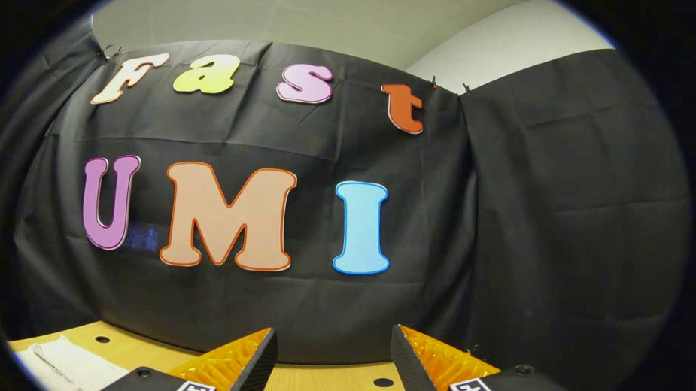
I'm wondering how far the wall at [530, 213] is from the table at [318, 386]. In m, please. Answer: 0.962 m
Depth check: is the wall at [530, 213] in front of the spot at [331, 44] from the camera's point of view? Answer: Yes.
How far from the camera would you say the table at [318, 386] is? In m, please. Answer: The table at [318, 386] sits about 0.421 m away.
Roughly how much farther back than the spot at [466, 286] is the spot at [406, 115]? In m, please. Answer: Around 0.190 m deeper.
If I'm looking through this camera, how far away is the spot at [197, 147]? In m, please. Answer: Its depth is about 0.599 m.
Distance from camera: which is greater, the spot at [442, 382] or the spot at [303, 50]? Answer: The spot at [303, 50] is the farther one.
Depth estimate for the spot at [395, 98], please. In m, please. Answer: The spot at [395, 98] sits about 0.971 m away.
